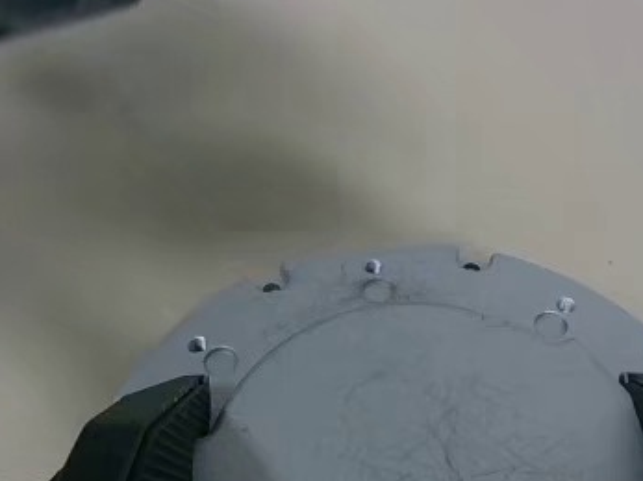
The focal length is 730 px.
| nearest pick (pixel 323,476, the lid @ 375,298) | Pixel 323,476 |
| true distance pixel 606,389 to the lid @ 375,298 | 3.5 cm |
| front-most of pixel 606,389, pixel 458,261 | Pixel 606,389 |
